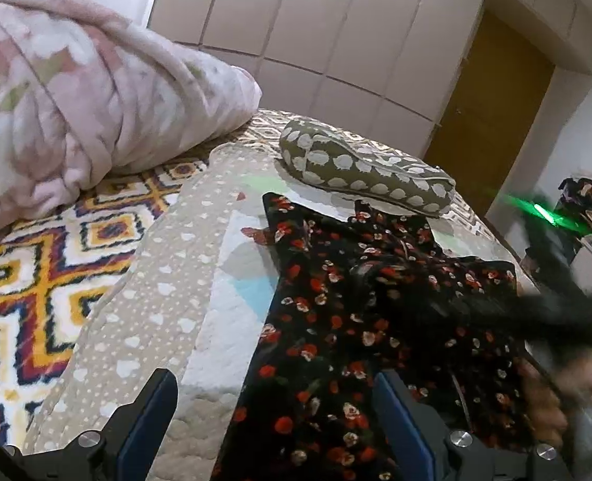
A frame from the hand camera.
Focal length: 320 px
Question: Camera-to-spot at pixel [214, 114] range? Tell me briefly.
Answer: Somewhere near 22.2 inches.

Question: Camera-to-spot at pixel [268, 98] range? Tell me briefly.
Answer: Somewhere near 80.8 inches.

Question: Camera-to-spot at pixel [23, 393] range? Tell me briefly.
Answer: Somewhere near 5.8 inches.

Question: Camera-to-spot at pixel [536, 169] range? Tell me briefly.
Answer: Somewhere near 98.7 inches.

Question: Camera-to-spot at pixel [311, 69] range? Tell me briefly.
Answer: Somewhere near 76.4 inches.

Question: Camera-to-spot at pixel [155, 349] range? Tell me briefly.
Answer: Somewhere near 8.8 inches.

Question: Between the spot at pixel [536, 169] and the spot at pixel [311, 69], what's the distance? Answer in a sentence.
Answer: It comes to 93.6 inches.

Question: Compute the depth of the spot at pixel [424, 441] in camera coordinates. Answer in a sentence.
Answer: The depth is 2.7 inches.

